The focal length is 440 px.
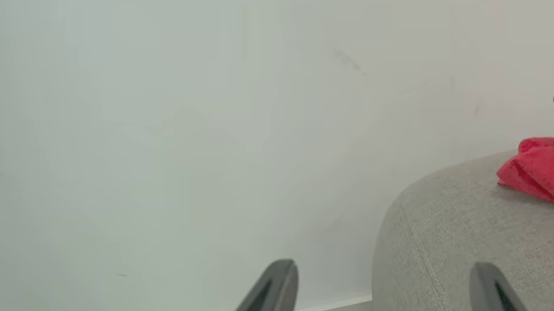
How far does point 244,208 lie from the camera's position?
0.608m

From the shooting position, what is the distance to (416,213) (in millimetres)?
380

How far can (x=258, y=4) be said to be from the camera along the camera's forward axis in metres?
0.521

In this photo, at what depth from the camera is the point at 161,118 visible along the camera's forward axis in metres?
0.570

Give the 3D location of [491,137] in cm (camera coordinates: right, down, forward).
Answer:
(28.1, -3.0, 55.6)

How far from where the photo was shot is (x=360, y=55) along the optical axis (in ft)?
1.742

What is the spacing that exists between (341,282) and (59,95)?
41.8cm

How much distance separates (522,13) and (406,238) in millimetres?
326

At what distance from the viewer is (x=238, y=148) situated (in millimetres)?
579

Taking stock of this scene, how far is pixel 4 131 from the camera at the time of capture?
583mm

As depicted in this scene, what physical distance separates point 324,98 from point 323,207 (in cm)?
14.7

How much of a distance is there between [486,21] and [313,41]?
0.203m

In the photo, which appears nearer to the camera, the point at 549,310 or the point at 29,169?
the point at 549,310

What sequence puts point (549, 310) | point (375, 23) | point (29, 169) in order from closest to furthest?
point (549, 310), point (375, 23), point (29, 169)

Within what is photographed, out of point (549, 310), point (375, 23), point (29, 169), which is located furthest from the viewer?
point (29, 169)

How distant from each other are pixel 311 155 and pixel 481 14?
26.4 centimetres

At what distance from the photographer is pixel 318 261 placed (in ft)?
2.091

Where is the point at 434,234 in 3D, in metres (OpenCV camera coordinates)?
(0.125, 0.061, 0.338)

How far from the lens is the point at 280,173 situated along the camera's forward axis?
0.588 metres

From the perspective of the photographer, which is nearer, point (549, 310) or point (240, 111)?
point (549, 310)

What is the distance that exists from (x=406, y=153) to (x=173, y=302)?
0.404 m

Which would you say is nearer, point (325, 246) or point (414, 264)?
point (414, 264)

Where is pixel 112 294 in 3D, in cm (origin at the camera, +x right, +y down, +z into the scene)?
(-23.4, 20.0, 66.5)
